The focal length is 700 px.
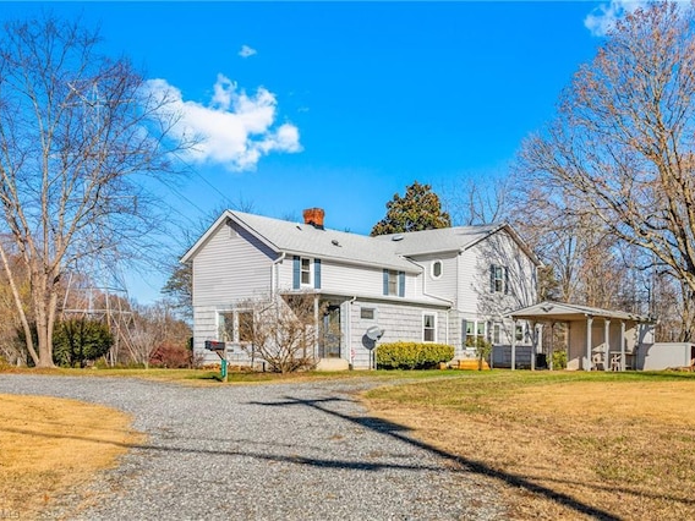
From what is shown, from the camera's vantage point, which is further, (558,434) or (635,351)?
(635,351)

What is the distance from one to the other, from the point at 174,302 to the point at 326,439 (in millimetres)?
38261

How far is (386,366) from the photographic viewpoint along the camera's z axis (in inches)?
1011

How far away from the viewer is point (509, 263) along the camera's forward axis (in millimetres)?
33412

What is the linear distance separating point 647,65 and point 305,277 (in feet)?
46.5

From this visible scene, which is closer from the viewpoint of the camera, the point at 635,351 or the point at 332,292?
the point at 332,292

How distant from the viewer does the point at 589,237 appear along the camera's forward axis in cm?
2807

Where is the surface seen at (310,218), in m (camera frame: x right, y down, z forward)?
(-1.64, -1.85, 30.72)

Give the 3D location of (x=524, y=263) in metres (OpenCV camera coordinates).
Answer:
(8.81, 0.15, 34.68)

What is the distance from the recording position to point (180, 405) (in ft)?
41.2

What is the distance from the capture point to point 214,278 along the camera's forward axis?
27.2m

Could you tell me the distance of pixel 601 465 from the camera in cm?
752

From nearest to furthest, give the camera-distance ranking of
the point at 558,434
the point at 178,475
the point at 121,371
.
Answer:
the point at 178,475, the point at 558,434, the point at 121,371

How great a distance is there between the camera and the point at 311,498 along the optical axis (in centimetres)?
596

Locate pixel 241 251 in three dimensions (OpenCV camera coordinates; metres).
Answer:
(-3.97, -0.34, 26.32)

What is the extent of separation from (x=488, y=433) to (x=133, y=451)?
15.3ft

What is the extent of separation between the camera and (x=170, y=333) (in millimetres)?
43366

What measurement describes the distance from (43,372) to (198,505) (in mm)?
17903

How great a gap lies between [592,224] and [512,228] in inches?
301

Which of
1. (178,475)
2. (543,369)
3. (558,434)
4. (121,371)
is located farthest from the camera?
(543,369)

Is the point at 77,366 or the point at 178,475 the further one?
the point at 77,366

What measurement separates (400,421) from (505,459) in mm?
3100

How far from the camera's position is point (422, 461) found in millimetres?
7578
